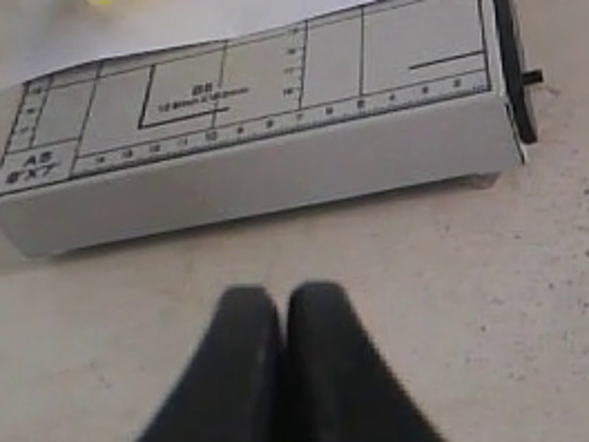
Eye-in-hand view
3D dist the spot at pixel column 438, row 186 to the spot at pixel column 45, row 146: 5 in.
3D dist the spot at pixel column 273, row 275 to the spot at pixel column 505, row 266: 3 in.
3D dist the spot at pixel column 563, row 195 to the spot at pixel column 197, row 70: 5 in.
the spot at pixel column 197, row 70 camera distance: 15 in.
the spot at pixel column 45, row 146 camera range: 15 in.
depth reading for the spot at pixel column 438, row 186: 14 in.
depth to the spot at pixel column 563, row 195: 13 in.
